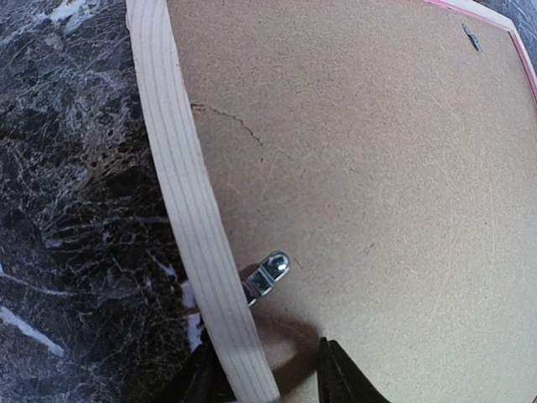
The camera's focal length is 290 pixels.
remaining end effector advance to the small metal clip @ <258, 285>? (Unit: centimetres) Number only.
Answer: 1.6
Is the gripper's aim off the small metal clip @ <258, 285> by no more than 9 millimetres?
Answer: no
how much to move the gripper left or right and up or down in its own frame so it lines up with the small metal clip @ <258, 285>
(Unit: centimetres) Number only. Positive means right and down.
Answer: [-0.4, -2.0]
